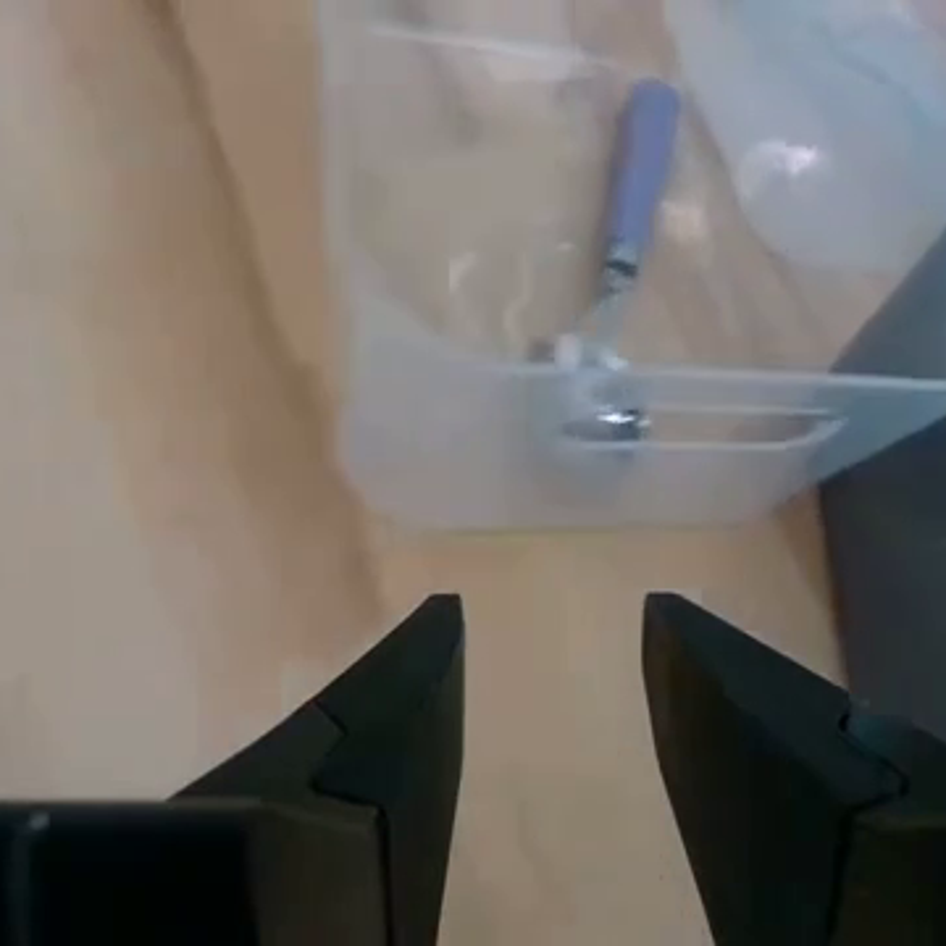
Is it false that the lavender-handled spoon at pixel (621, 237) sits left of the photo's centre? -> yes
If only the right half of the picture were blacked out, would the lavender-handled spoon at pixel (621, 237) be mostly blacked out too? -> yes
